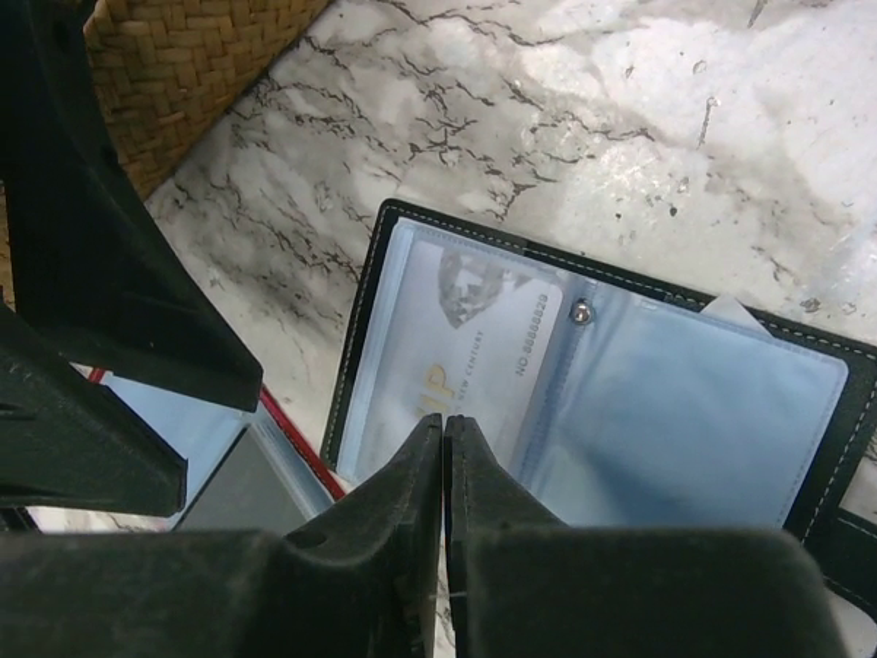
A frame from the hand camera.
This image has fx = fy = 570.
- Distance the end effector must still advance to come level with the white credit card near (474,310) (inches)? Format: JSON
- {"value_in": 1.7}
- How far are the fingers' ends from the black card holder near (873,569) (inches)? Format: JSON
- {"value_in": 4.2}
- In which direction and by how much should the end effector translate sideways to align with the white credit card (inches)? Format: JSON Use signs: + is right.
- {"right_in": 0.3}
